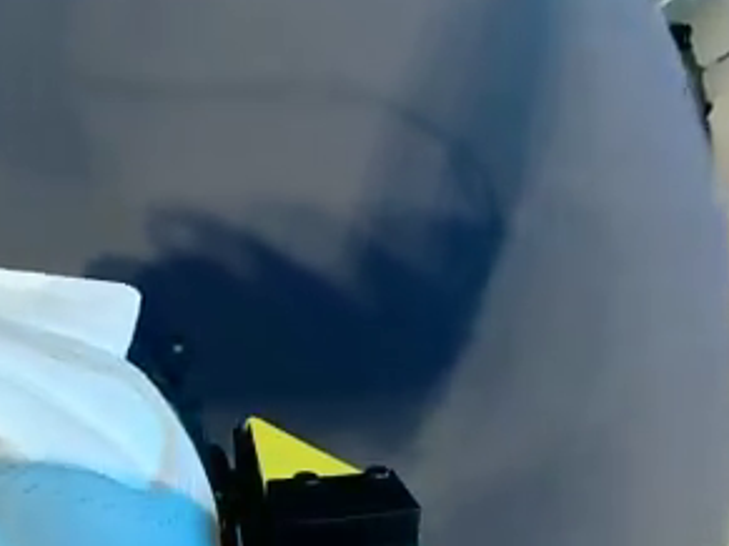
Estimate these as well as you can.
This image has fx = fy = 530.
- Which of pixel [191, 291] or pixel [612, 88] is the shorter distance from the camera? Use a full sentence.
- When pixel [191, 291] and pixel [612, 88] are compared by distance to the camera, the closer is pixel [191, 291].
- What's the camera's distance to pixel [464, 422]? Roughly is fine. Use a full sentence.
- The range from the camera to pixel [464, 422] is 13 inches.
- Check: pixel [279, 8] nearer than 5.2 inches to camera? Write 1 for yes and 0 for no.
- 0
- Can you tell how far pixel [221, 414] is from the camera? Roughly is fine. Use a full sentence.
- The camera depth at pixel [221, 414] is 11 inches.
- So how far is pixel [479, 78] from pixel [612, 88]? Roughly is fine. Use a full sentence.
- In the real scene, pixel [479, 78] and pixel [612, 88] are separated by 6 inches, point to point.
